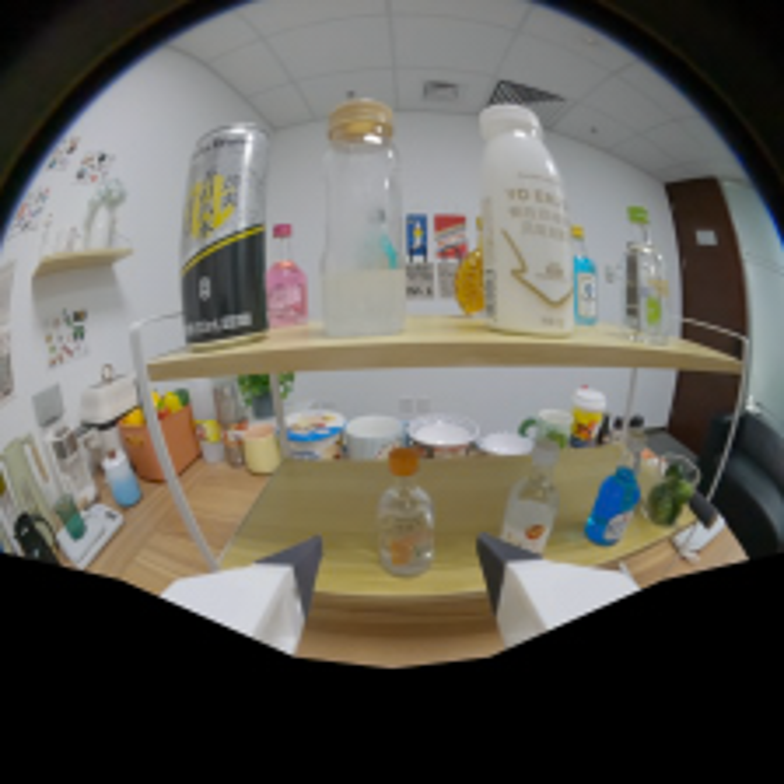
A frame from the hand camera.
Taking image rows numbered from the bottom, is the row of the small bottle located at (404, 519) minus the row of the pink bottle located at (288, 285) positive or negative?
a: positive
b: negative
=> b
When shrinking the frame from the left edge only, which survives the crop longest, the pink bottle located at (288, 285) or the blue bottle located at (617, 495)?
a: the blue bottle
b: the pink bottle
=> a
